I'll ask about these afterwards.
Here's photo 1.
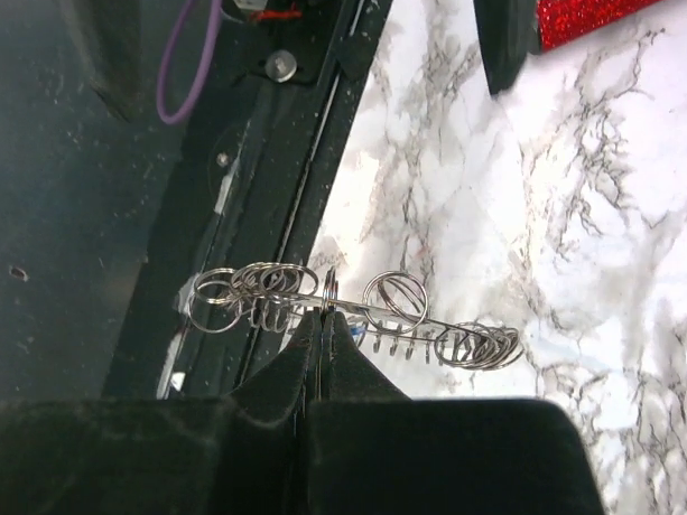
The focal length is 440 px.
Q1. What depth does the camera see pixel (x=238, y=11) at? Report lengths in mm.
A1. 423

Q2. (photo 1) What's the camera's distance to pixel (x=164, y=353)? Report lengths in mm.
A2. 396

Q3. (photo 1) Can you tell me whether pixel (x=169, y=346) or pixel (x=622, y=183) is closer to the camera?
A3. pixel (x=622, y=183)

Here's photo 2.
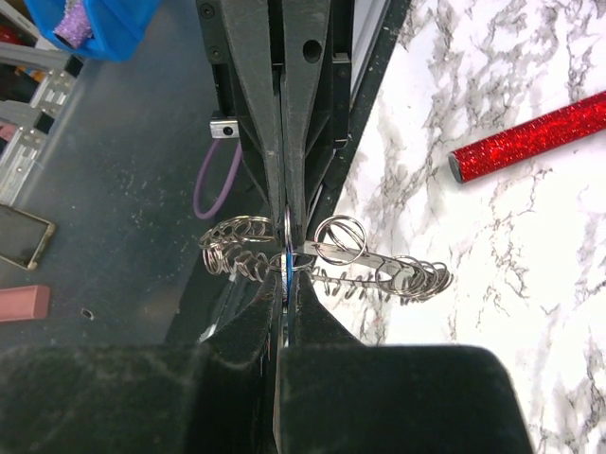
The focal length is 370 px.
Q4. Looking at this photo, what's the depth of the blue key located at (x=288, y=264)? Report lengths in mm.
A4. 151

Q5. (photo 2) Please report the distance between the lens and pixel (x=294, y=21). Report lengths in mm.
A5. 151

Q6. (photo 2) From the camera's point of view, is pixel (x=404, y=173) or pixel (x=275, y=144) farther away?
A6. pixel (x=404, y=173)

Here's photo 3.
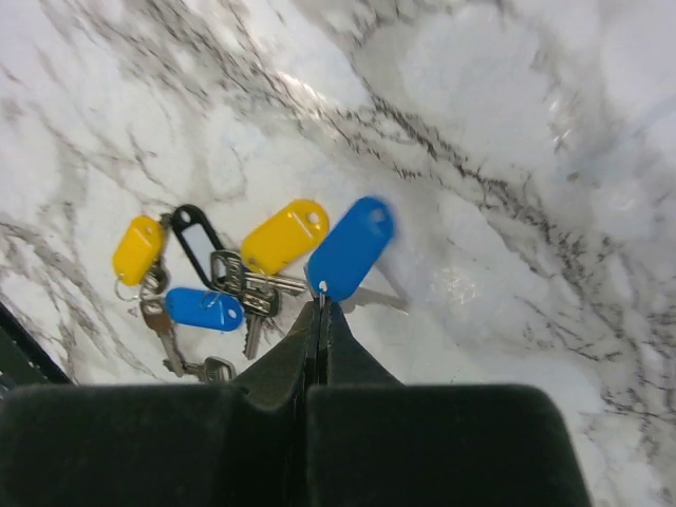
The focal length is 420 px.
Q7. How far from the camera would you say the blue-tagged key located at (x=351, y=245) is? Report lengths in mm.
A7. 156

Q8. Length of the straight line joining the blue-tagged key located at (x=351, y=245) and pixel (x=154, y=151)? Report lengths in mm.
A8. 117

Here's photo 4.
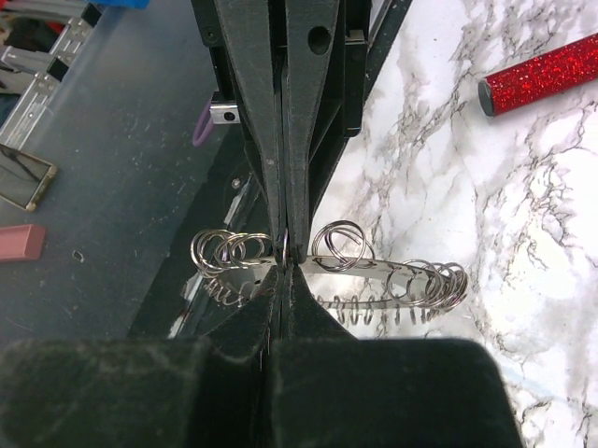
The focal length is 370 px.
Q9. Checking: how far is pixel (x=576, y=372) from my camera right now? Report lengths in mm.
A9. 281

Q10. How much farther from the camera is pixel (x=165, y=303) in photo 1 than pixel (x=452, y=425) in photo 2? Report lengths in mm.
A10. 372

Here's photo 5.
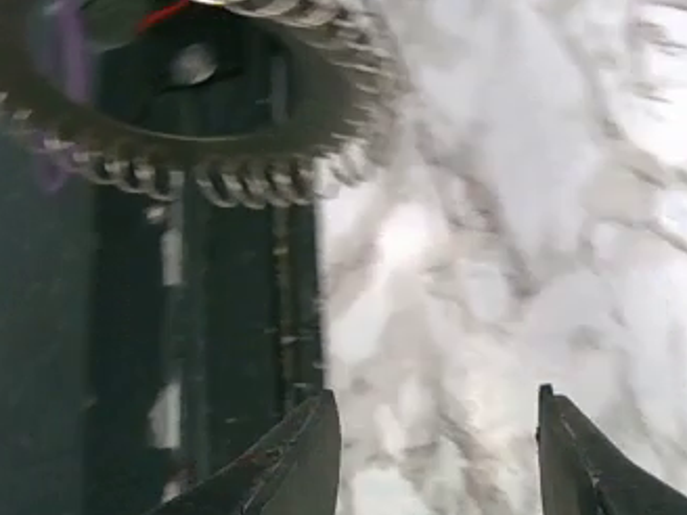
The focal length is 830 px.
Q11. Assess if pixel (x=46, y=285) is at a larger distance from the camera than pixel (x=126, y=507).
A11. Yep.

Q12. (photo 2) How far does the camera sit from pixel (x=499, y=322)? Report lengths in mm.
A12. 383

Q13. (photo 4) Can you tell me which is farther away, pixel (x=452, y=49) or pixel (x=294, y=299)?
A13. pixel (x=452, y=49)

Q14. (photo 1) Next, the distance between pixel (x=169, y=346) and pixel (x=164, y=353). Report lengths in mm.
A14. 8

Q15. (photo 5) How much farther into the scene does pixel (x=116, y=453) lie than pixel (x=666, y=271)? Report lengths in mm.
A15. 103

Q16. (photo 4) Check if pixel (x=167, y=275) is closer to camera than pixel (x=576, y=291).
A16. Nope.

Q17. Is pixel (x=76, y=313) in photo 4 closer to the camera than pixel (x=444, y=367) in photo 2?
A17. Nope.

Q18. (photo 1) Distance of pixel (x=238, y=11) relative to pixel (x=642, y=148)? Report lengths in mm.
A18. 376

